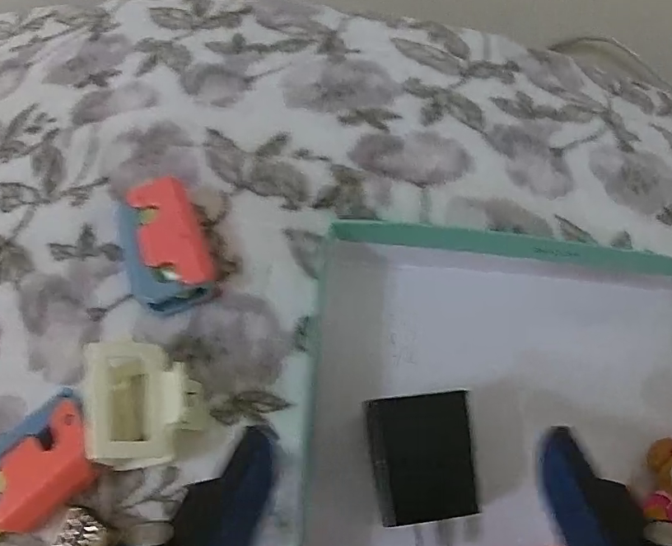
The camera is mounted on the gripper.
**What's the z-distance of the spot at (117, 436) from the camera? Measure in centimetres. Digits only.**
18.5

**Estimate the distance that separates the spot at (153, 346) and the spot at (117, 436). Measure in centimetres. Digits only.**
4.3

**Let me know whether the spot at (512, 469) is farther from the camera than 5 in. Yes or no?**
Yes

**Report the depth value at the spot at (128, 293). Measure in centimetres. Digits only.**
24.6

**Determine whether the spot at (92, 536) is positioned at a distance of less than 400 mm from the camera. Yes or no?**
Yes

